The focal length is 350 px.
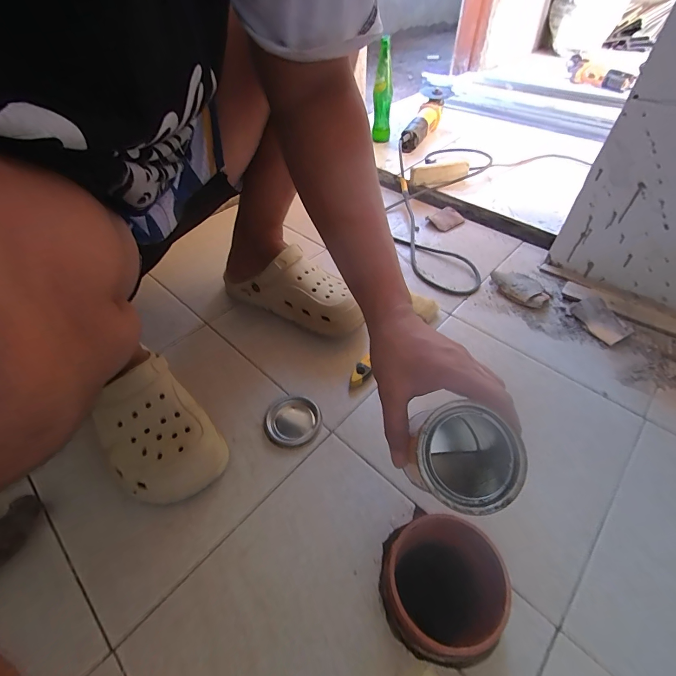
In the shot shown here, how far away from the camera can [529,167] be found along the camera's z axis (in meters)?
0.92

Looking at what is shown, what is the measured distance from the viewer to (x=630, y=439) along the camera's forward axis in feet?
1.45

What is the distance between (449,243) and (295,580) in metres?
0.65

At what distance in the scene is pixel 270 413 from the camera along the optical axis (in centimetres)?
47.9

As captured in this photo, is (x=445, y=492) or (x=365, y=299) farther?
(x=365, y=299)

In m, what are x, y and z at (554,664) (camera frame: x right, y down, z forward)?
(0.191, 0.288, 0.310)

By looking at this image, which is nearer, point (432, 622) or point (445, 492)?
point (445, 492)

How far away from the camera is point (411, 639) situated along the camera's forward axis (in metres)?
0.33

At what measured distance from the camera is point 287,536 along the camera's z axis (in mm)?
382

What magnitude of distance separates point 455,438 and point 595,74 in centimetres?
163.7

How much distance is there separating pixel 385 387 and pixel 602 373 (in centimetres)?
39.7

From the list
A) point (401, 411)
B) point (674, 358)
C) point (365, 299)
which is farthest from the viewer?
point (674, 358)

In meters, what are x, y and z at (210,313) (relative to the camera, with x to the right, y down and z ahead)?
(-0.231, -0.044, 0.633)

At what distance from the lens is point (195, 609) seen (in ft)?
1.13

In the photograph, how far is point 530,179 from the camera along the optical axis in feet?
3.05

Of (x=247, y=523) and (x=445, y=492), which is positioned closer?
(x=445, y=492)

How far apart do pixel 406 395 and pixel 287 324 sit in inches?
13.48

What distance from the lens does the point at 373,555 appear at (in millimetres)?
371

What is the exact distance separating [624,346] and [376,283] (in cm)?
46.5

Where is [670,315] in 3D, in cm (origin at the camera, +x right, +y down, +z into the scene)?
(54.9, -3.7, 58.0)

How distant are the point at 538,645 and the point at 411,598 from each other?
11.8 cm

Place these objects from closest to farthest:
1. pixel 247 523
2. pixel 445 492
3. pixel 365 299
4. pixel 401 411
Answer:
1. pixel 445 492
2. pixel 401 411
3. pixel 365 299
4. pixel 247 523

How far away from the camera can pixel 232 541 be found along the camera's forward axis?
382 millimetres
